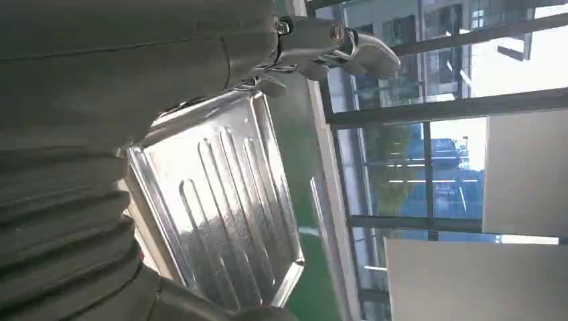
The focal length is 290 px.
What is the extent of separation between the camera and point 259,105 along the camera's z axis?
415 millimetres
